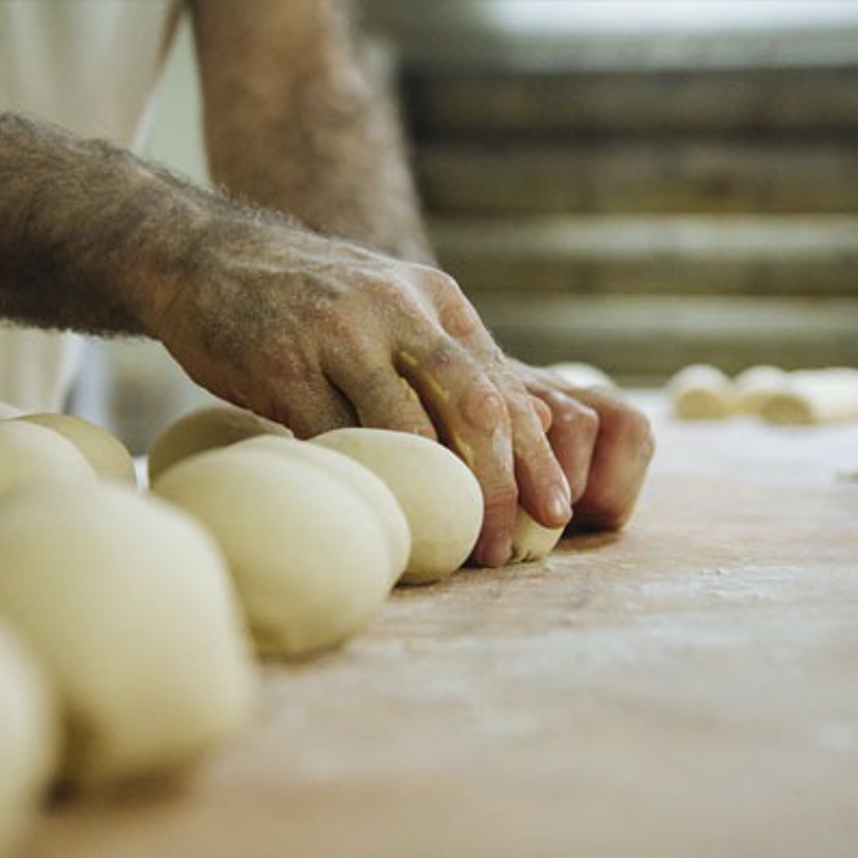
<question>What's the z-distance of the round dough ball @ (115, 619) from the camera? Give it in cm. Digits only.</question>
<answer>53.0</answer>
